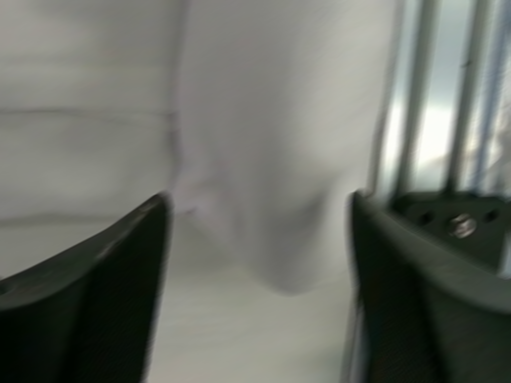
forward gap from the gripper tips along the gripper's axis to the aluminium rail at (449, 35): 4.2 in
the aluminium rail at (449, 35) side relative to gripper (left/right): Right
